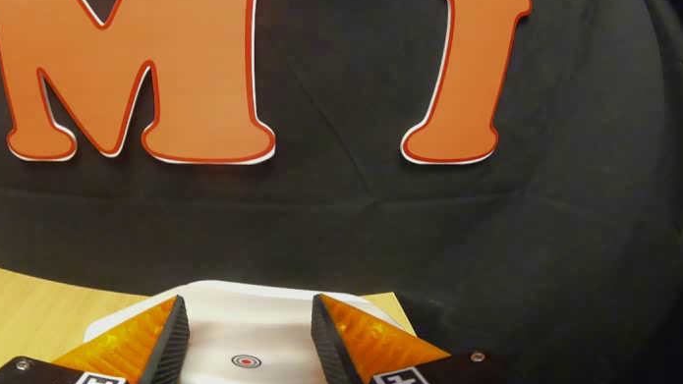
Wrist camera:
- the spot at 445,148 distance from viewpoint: 39.6 cm.
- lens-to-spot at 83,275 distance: 43.9 cm.
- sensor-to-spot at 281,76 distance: 28.7 cm.
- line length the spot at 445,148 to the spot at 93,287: 70.5 cm.
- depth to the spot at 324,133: 34.1 cm.
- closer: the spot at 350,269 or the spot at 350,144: The spot at 350,144.
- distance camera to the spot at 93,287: 47.9 cm.
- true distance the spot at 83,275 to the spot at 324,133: 54.7 cm.
